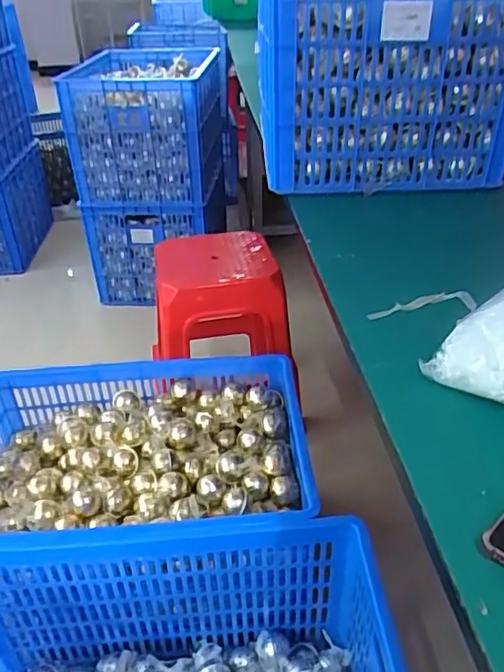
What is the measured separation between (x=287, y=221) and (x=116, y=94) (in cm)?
103.8

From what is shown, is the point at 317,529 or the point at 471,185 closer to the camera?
the point at 317,529

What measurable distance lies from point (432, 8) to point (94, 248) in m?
1.67

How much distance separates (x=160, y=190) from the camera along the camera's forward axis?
227.9 cm

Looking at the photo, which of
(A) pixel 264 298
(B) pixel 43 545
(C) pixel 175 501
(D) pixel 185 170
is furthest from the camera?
(D) pixel 185 170

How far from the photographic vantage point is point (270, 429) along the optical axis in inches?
48.50

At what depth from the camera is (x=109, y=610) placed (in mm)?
990

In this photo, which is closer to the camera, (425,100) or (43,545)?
(43,545)

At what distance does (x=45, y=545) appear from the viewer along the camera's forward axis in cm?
87.9

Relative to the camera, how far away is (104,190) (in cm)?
228.8

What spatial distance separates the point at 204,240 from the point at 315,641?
3.774 feet

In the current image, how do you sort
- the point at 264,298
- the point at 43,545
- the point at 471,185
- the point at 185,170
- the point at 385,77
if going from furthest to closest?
1. the point at 185,170
2. the point at 264,298
3. the point at 471,185
4. the point at 385,77
5. the point at 43,545

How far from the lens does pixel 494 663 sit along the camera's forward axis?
37.1 cm

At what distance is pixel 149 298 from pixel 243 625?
1637 millimetres

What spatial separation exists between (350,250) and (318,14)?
44.9cm

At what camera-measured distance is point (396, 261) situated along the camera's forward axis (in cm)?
133.3

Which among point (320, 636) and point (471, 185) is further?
point (471, 185)

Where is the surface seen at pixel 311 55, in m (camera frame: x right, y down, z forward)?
(0.111, -0.519, 1.148)

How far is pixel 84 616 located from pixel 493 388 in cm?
80.2

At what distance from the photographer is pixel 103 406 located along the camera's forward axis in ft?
4.38

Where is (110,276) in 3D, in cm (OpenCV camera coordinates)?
(-59.1, -24.2, 248.1)

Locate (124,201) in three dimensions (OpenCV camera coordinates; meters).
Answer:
(-0.489, -0.508, 2.307)

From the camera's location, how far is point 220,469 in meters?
1.13
